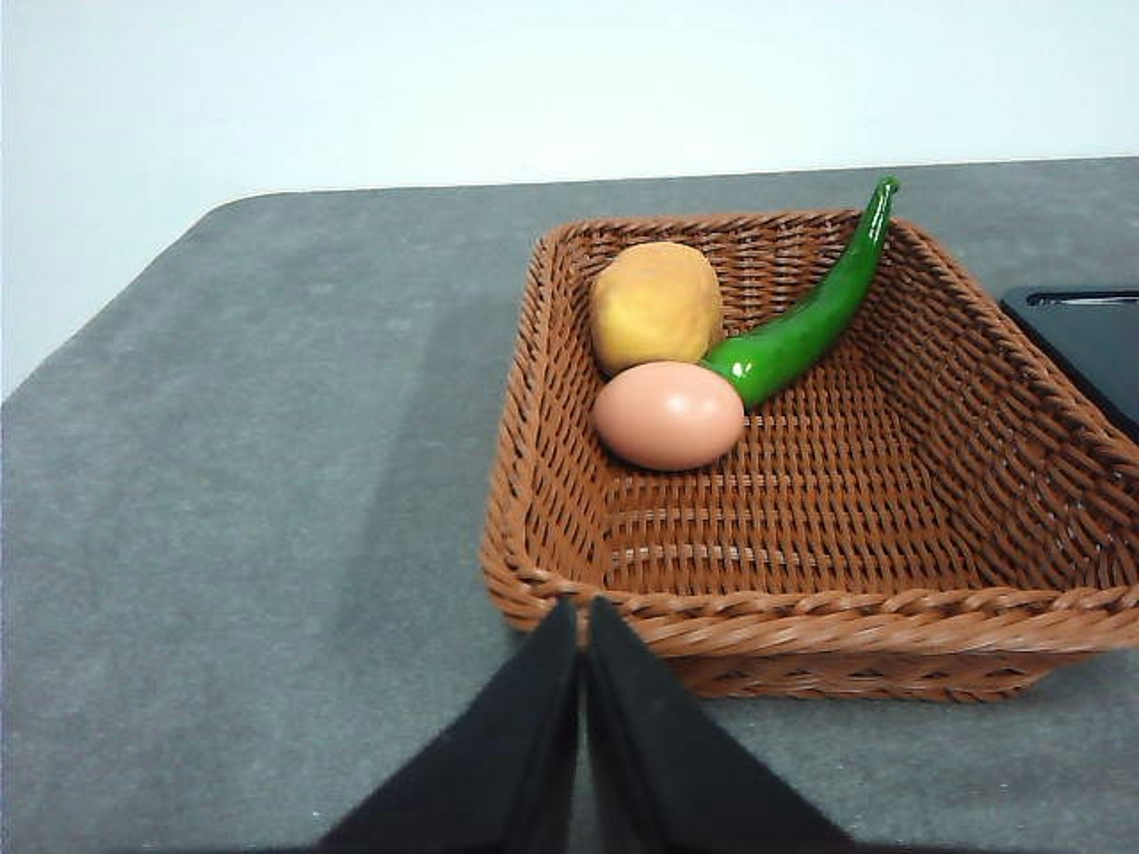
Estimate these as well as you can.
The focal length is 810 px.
- the smooth matt egg width: 5.8 cm
- camera-to-wicker basket distance: 30.0 cm
- depth of the smooth matt egg: 30.7 cm
- depth to the glossy green pepper: 35.3 cm
